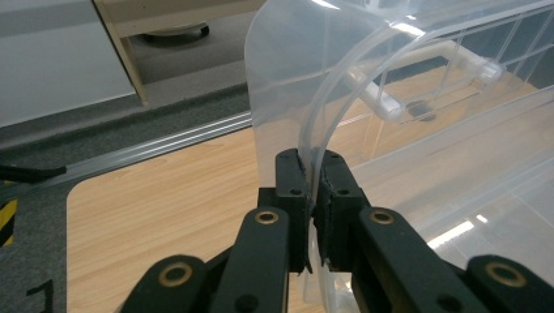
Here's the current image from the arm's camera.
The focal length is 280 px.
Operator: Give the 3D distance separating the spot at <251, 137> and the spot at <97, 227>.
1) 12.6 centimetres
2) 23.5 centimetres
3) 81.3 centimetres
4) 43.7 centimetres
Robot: 2) 23.5 centimetres
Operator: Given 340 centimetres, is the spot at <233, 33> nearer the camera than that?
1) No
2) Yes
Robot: 2) Yes
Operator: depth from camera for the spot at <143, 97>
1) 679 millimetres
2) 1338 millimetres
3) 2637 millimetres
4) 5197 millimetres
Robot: 2) 1338 millimetres
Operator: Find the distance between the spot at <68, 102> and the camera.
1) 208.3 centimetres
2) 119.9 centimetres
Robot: 2) 119.9 centimetres
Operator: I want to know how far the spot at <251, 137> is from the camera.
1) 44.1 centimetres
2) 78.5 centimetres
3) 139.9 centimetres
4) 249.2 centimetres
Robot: 1) 44.1 centimetres
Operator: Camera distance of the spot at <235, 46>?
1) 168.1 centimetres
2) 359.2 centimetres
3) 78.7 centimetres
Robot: 1) 168.1 centimetres
